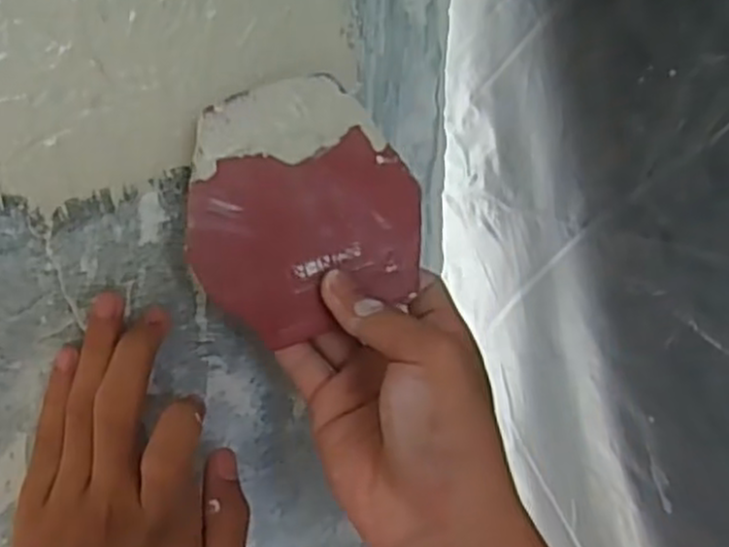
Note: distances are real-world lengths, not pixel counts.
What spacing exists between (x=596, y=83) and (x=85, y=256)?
0.882 feet

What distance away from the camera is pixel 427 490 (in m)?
0.27

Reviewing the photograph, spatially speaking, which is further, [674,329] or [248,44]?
[674,329]

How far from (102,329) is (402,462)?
5.19 inches

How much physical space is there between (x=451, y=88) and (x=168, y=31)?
0.25 metres

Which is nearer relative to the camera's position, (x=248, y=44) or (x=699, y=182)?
(x=248, y=44)

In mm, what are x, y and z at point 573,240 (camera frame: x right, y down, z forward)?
(118, -19, 457)

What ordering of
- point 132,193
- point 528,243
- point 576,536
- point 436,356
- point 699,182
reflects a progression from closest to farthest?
point 436,356
point 132,193
point 699,182
point 528,243
point 576,536

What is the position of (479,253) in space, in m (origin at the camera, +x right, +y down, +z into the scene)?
(0.078, -0.014, 0.541)

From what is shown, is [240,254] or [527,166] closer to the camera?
[240,254]

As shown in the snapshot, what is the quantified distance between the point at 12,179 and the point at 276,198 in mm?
103

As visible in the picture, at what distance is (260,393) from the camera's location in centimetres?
36.5

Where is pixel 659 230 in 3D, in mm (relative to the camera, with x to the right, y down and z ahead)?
(150, -22, 412)

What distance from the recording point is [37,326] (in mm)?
303

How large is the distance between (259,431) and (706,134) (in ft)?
0.82

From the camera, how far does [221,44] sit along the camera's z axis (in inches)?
12.24

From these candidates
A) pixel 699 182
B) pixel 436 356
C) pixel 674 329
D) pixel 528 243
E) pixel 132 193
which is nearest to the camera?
pixel 436 356

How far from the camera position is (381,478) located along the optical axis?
0.943 ft

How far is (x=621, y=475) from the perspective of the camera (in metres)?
0.49

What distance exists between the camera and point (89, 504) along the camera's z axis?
0.967ft

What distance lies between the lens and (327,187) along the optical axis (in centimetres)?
31.7

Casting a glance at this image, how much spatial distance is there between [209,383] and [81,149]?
0.12m

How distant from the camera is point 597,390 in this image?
0.48 m
